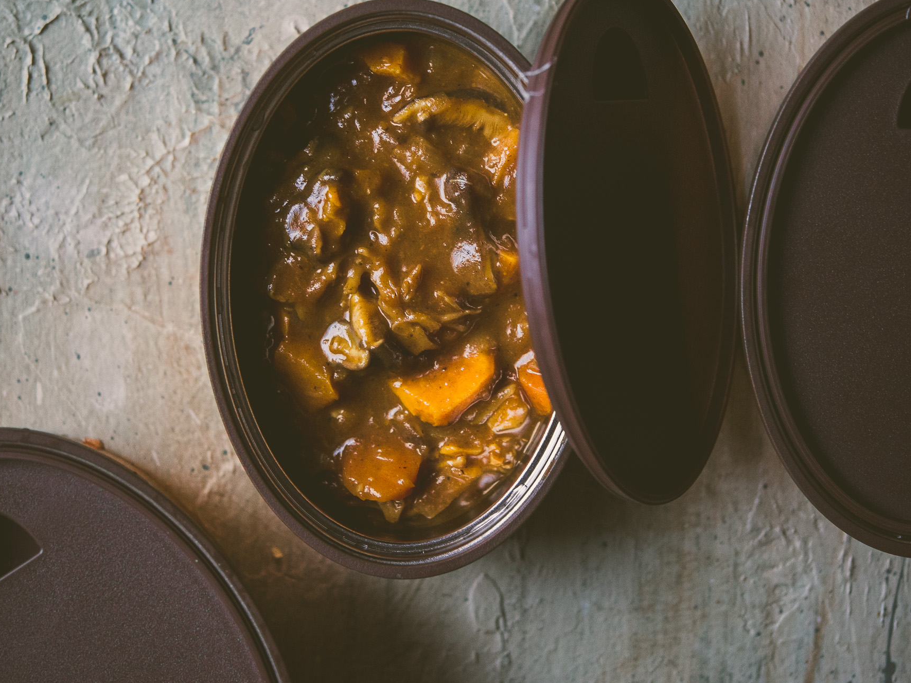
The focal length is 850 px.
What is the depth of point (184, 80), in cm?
30.1
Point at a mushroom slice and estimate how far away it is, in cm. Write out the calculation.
Location: (456, 114)
Edge pixels: (394, 113), (511, 121)
Size in the image = sqrt((511 - 394)^2 + (121 - 113)^2) = 117 px
Actual size: about 3.6 cm
Depth = focal length * actual size / size in the image = 850 * 3.6 / 117 = 26.2 cm
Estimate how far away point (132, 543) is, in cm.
26.7
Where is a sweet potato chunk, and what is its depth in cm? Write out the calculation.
Location: (448, 385)
Edge pixels: (407, 407), (494, 361)
Size in the image = sqrt((494 - 407)^2 + (407 - 361)^2) = 98 px
Actual size: about 3.0 cm
Depth = focal length * actual size / size in the image = 850 * 3.0 / 98 = 26.0 cm
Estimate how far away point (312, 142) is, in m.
0.268
